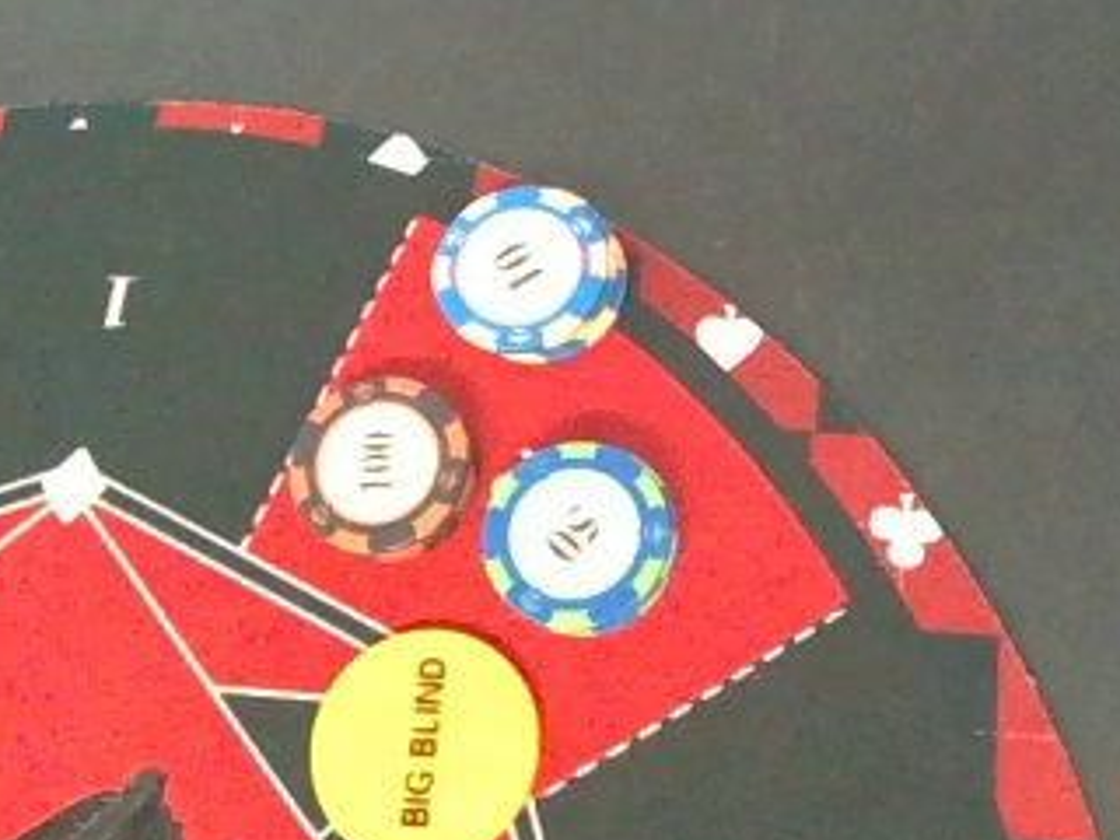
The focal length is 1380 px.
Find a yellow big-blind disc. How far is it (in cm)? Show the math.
Position in the image: (432, 729)
Edges: (313, 747), (537, 747)
Size in pixels = 537 - 313 = 224 px
Real size ≈ 4.8 cm
Depth = focal length × real size / size in pixels = 1380 × 4.8 / 224 = 29.6 cm
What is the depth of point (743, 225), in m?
0.32
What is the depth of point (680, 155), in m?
0.33
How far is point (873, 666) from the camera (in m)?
0.29
